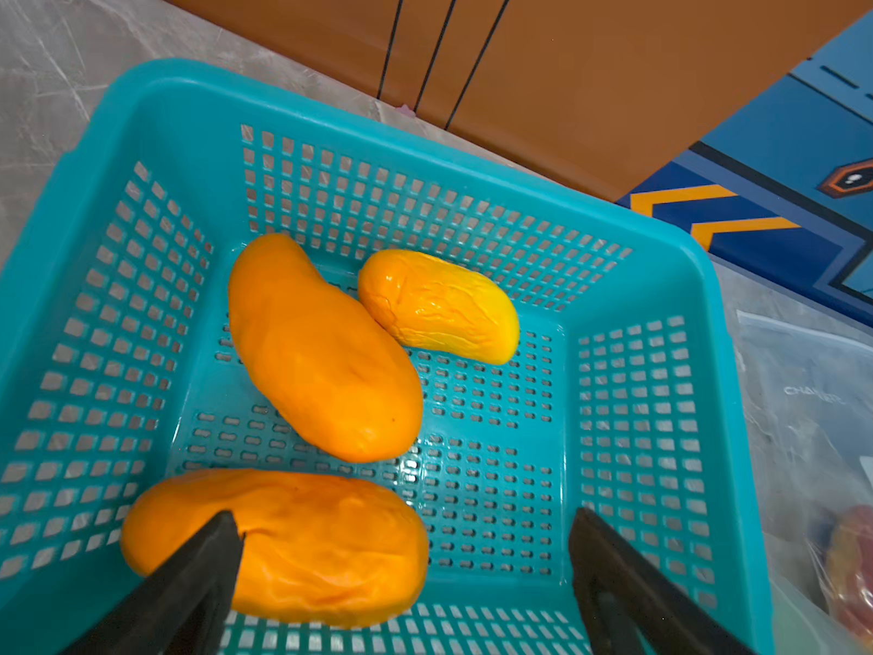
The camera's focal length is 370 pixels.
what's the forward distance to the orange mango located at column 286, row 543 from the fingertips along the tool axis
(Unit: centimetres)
~4.2 centimeters.
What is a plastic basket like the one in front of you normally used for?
Holding and carrying things
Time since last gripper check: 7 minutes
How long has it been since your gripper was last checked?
It has been 7 minutes since my gripper was last checked.
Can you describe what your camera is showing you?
I see a teal plastic basket with perforated sides on a grey marbled surface, holding some orange items that look like fruit or vegetables, with brown and blue objects behind it.
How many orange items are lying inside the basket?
Three
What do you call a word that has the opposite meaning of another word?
A word with the opposite meaning is called an antonym.
